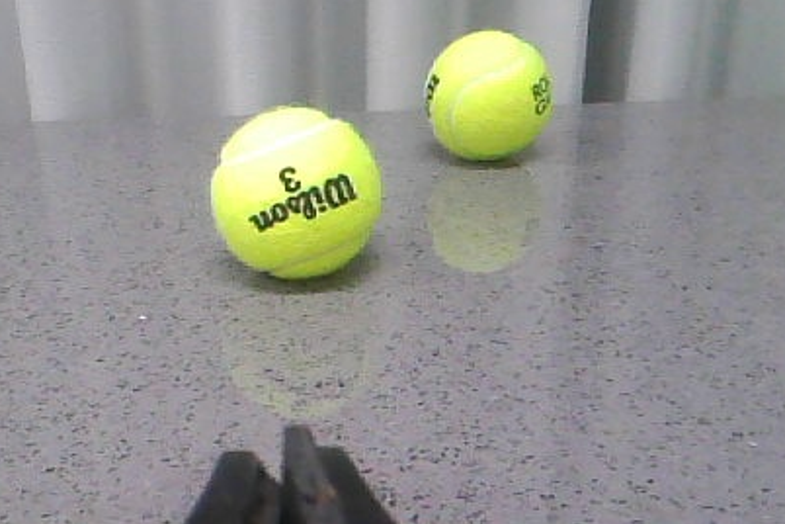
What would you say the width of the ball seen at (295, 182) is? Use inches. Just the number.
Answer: 2.6
